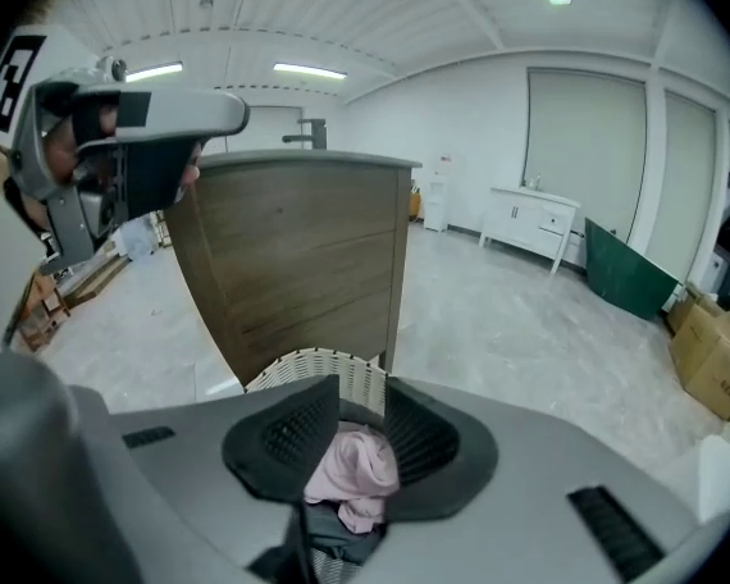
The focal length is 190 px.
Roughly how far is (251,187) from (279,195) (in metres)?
0.043

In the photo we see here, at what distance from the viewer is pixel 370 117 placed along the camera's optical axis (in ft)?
10.607

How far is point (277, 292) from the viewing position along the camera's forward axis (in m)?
0.317

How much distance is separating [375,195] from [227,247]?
0.288 metres

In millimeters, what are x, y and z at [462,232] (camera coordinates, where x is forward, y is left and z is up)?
(2851, -1587, 956)

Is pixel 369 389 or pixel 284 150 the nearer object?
pixel 284 150

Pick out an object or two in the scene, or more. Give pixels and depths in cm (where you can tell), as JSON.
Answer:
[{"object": "pink cloth", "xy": [354, 466]}, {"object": "white wicker basket", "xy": [308, 368], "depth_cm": 38.6}]

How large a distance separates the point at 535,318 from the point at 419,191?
2.947 m

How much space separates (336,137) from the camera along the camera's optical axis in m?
3.924

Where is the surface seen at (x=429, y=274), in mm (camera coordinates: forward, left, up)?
(1589, -549, 145)

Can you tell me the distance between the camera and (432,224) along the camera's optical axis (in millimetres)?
2922

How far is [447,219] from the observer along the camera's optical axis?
2948mm

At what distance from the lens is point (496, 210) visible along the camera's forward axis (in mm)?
1919

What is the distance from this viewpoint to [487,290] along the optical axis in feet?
4.472

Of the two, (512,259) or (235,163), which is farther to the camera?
(512,259)

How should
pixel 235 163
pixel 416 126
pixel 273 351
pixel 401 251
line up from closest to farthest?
pixel 235 163
pixel 273 351
pixel 401 251
pixel 416 126

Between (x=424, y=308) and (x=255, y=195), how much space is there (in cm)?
112.2

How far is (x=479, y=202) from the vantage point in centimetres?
244.9
